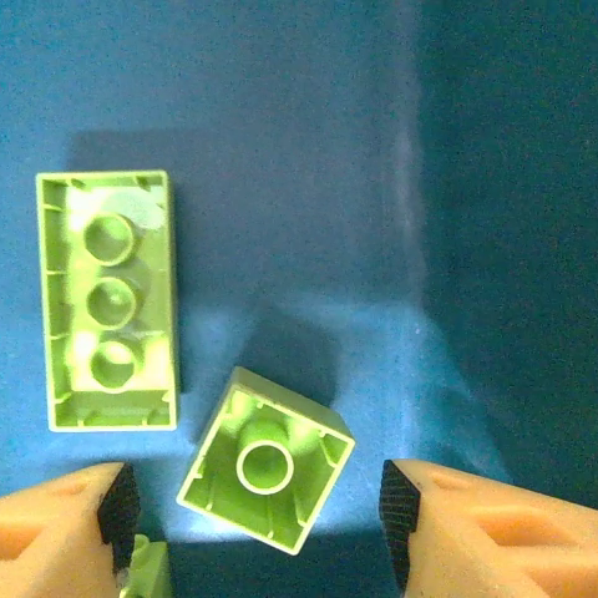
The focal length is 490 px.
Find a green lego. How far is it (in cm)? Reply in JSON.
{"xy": [107, 262], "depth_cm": 11.4}
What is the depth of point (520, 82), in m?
0.092
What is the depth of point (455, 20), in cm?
11.1
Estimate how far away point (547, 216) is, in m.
0.088
